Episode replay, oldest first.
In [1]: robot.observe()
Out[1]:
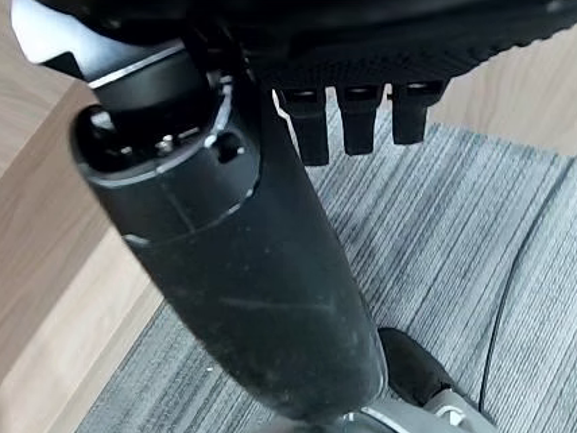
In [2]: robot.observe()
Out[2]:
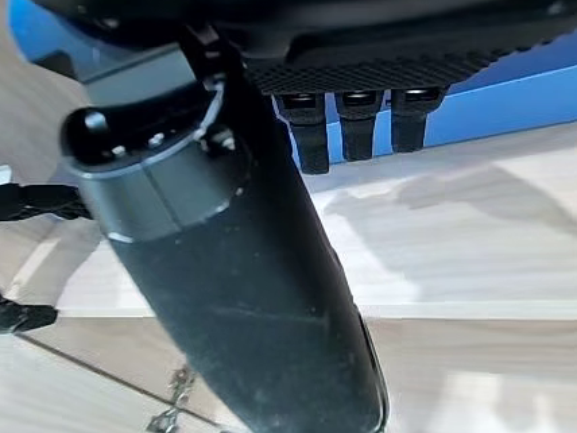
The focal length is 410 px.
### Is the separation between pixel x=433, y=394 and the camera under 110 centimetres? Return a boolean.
True

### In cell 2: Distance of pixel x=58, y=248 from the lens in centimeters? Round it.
The camera is 44 centimetres from pixel x=58, y=248.

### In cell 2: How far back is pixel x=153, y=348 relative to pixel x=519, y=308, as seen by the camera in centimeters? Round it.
Around 44 centimetres deeper.

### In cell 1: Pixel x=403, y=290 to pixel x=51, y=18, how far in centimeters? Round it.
~55 centimetres

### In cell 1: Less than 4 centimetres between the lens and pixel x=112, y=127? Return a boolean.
False

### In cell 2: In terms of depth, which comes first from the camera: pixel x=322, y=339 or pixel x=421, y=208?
Pixel x=322, y=339 is closest.

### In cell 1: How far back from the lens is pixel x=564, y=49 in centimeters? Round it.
32 centimetres or so.

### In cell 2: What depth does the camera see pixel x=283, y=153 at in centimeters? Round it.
About 8 centimetres.

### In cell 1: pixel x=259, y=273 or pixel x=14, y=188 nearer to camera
That would be pixel x=259, y=273.

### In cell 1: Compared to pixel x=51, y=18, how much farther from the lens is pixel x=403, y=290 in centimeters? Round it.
by 50 centimetres

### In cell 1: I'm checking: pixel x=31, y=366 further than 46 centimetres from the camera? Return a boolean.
True

